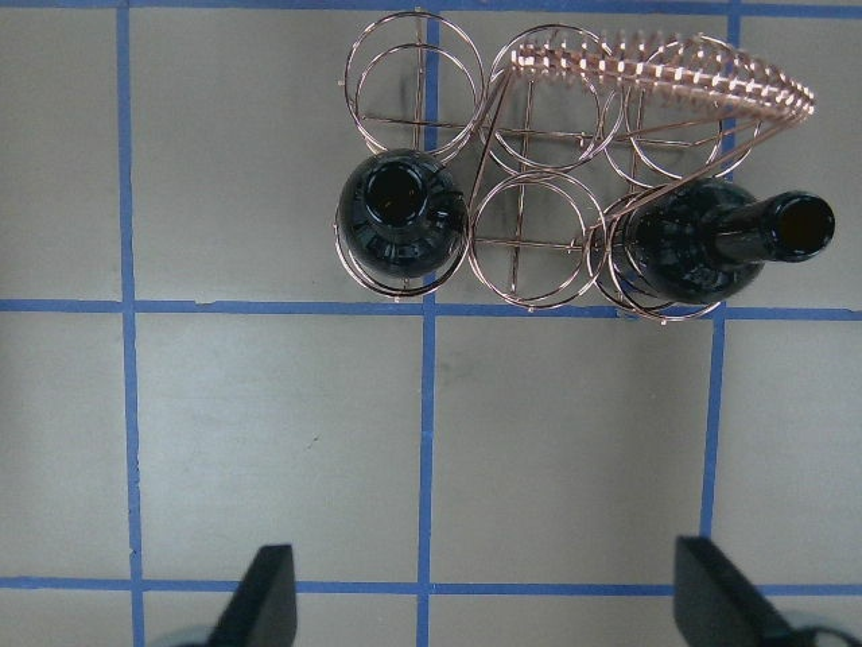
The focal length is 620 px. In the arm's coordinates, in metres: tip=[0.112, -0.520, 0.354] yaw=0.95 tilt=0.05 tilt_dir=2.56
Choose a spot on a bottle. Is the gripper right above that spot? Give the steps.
Bottle: pixel (402, 212)
Going straight down, the gripper lands at: (451, 375)
Offset right in the image ~ -0.024 m
Offset up in the image ~ 0.100 m
Image right, in the arm's axes = (cos(yaw), sin(yaw)) = (cos(0.95), sin(0.95)) = (0.582, 0.813)
Image up, in the arm's axes = (-sin(yaw), cos(yaw)) = (-0.813, 0.582)
Move = offset right * image right + offset up * image up = -0.024 * (0.582, 0.813) + 0.100 * (-0.813, 0.582) = (-0.095, 0.039) m
New position = tip + move = (0.112, -0.520) + (-0.095, 0.039) = (0.017, -0.481) m
Length of the move = sqrt((-0.095)**2 + 0.039**2) = 0.103 m
Lined up (within 0.02 m)? 0.103 >= 0.02, so no
